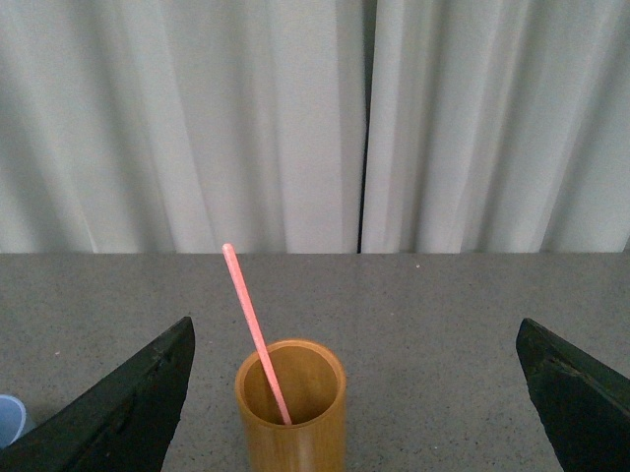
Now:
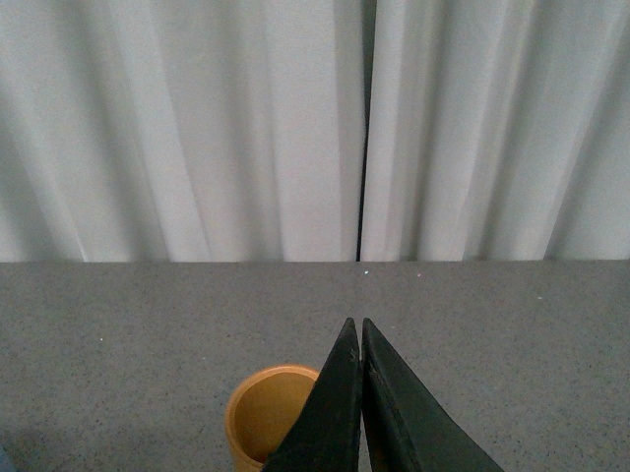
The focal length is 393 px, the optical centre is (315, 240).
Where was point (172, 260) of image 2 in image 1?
[179, 251]
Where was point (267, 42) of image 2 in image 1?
[272, 40]
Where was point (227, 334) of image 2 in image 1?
[233, 320]
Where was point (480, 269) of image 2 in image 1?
[477, 261]
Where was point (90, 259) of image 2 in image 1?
[99, 250]
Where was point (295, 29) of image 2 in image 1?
[299, 27]
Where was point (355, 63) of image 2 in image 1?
[357, 60]
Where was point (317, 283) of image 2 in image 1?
[319, 273]
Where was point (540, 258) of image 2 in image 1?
[536, 250]
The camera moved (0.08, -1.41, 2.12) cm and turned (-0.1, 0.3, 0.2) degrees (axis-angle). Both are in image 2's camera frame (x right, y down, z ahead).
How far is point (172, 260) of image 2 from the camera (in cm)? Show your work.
Match in image 1: (179, 251)
Lens distortion: small
With the camera's turn undone = (179, 251) rotated by (0.1, -0.3, -0.2) degrees = (177, 251)
Parallax in y = 251 - 260 = -9 px, too small to triangulate
Estimated depth ≈ 67.9 cm
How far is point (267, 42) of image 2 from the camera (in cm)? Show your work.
Match in image 1: (272, 40)
Lens distortion: small
With the camera's turn undone = (272, 40) rotated by (0.1, -0.3, -0.2) degrees = (269, 39)
Parallax in y = 39 - 42 = -3 px, too small to triangulate
Estimated depth ≈ 48.9 cm
